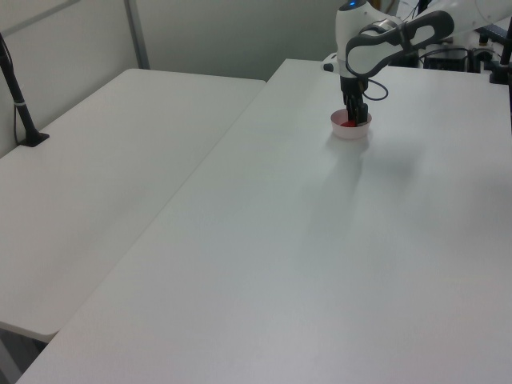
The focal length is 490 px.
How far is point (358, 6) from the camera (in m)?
1.17
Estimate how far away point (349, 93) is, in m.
1.32
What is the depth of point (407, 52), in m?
1.06
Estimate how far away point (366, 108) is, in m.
1.31
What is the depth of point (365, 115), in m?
1.33
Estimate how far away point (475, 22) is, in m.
0.99
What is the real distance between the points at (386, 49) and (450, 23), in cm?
14.1
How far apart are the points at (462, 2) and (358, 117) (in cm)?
41.7
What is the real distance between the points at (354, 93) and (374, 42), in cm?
23.3
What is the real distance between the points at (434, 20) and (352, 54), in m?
0.19
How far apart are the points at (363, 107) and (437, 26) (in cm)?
33.8
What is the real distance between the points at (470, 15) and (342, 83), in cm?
40.1
